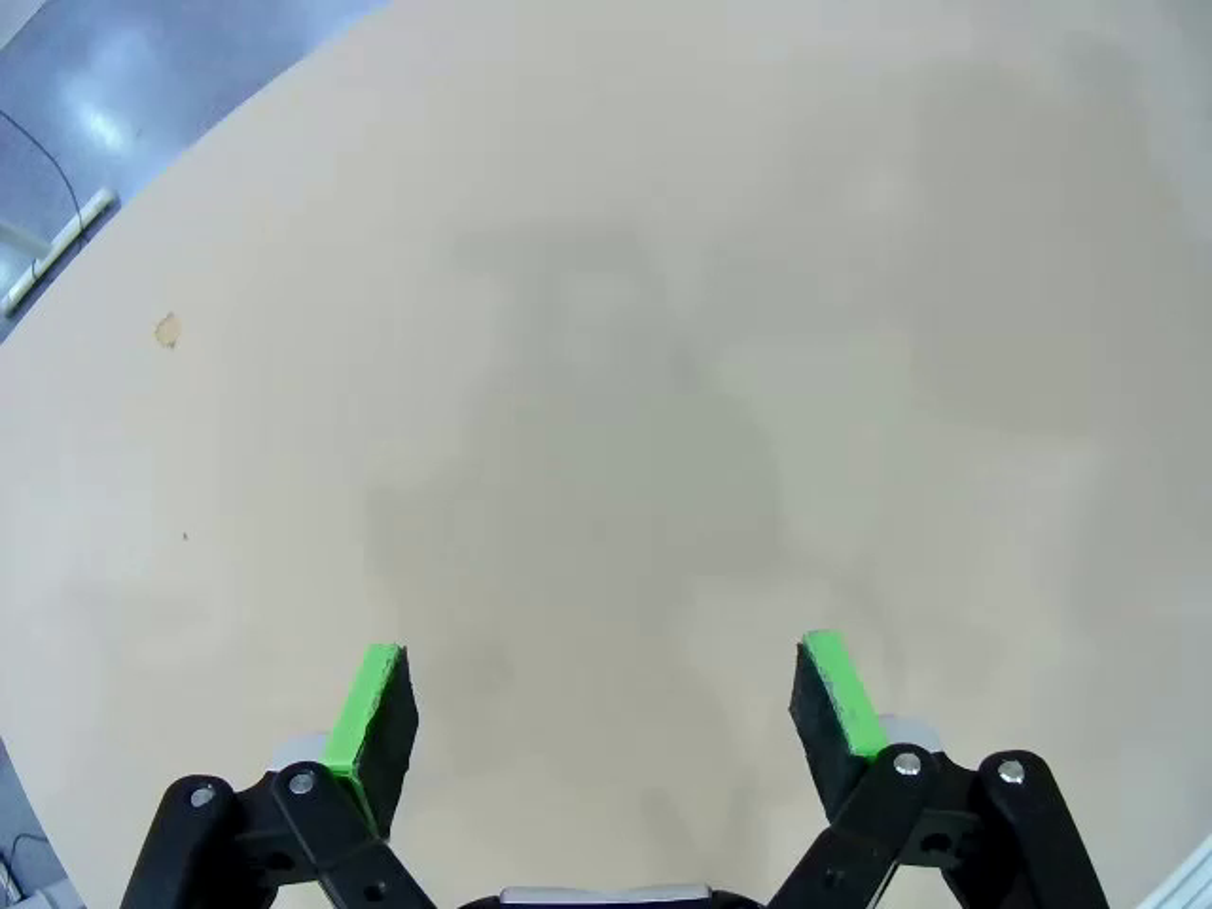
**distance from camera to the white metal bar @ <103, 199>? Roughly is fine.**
136 cm

